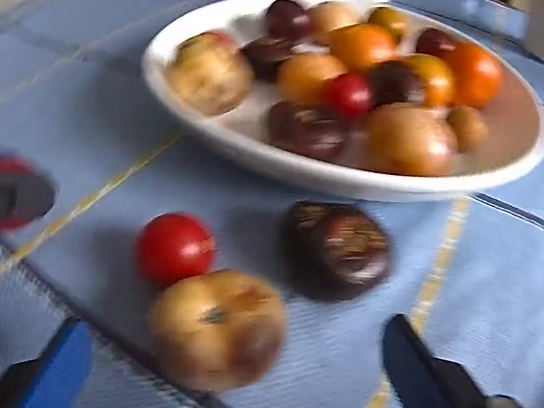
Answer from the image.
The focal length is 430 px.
In this photo, the way the white plate at x=518, y=140 must go, left or right, to reach the tan fruit at x=218, y=327 is left.
Vertical direction in the photo, the small red fruit at x=175, y=246 to the dark purple fruit at x=306, y=131: up.
Left/right direction to push the white plate at x=518, y=140 to the small red fruit at x=175, y=246: left.
For the white plate at x=518, y=140 versus the small red fruit at x=175, y=246 in the camera frame, the vertical direction is up.
the depth move for the white plate at x=518, y=140 to reach the tan fruit at x=218, y=327, relative to the camera, is closer
